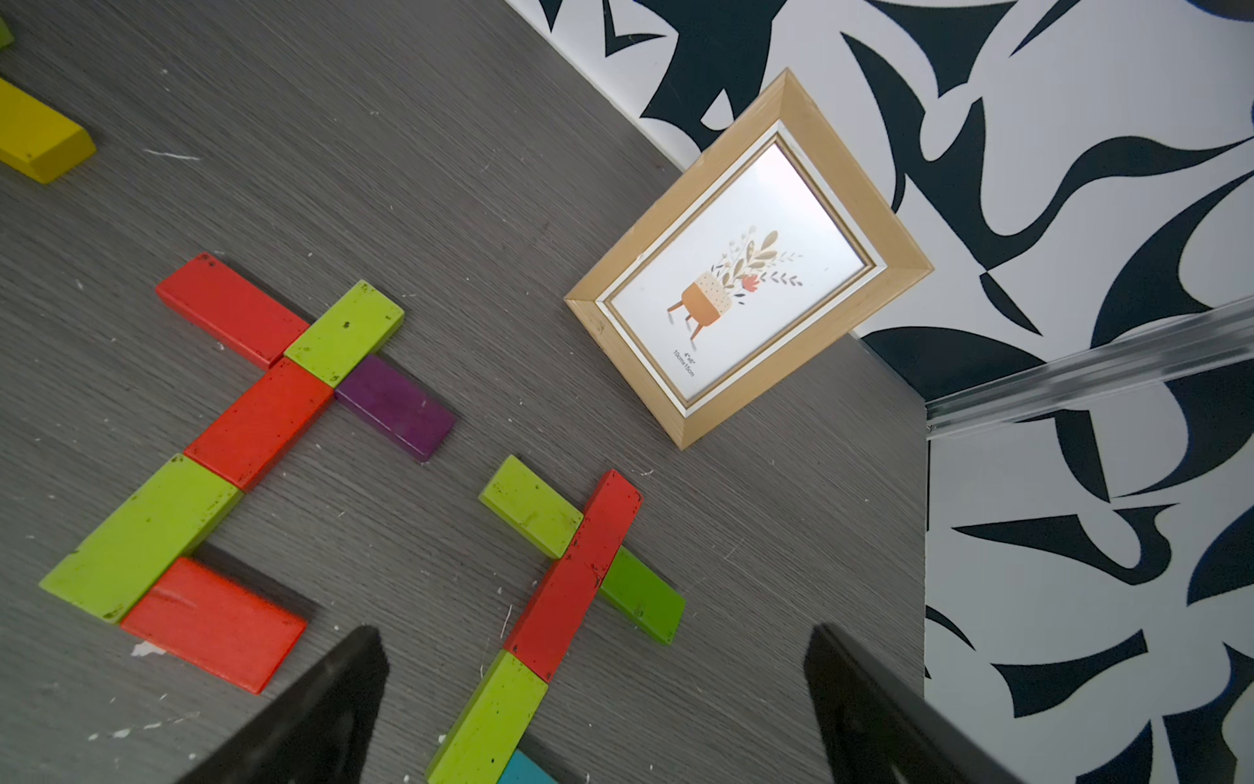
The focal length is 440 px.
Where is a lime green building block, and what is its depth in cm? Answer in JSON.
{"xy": [477, 749], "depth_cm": 21.3}
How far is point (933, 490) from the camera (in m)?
0.55
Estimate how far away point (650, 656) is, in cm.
28.3
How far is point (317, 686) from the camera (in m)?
0.07
